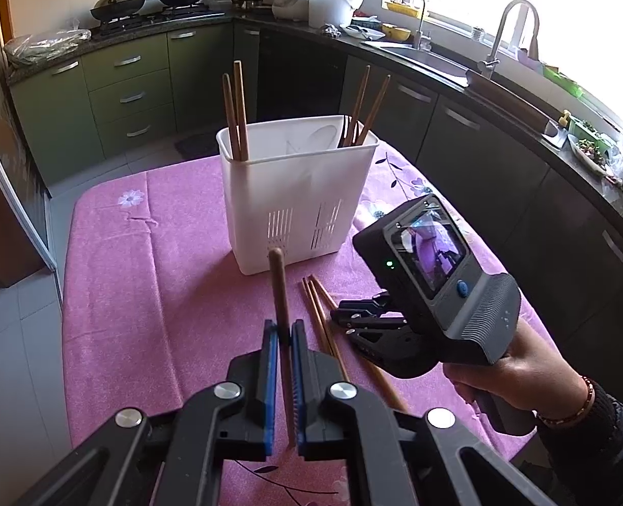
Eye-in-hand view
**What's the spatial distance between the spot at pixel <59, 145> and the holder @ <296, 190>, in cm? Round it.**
Estimated: 170 centimeters.

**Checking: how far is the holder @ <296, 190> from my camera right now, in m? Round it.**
Looks like 0.28 meters.

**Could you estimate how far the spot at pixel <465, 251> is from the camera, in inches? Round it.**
Looks like 9 inches.

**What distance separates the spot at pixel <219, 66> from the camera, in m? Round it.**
That's 1.55 meters.

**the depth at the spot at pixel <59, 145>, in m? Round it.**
It's about 1.20 meters away.

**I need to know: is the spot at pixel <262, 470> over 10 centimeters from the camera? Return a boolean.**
true

